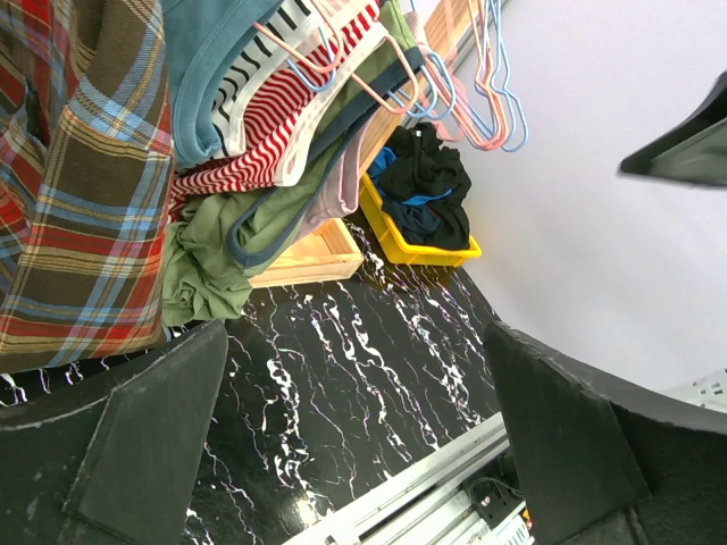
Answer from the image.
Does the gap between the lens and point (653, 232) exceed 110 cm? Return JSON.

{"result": false}

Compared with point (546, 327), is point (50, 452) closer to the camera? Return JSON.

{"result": true}

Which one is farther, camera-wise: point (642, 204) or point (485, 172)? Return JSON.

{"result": "point (485, 172)"}

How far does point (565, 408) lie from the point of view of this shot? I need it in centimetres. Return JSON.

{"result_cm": 9.5}

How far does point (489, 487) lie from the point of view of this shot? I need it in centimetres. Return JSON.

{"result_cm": 63.8}

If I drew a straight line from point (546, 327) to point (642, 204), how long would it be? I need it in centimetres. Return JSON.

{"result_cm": 29.6}

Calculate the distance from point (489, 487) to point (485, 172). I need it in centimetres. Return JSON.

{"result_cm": 65.1}

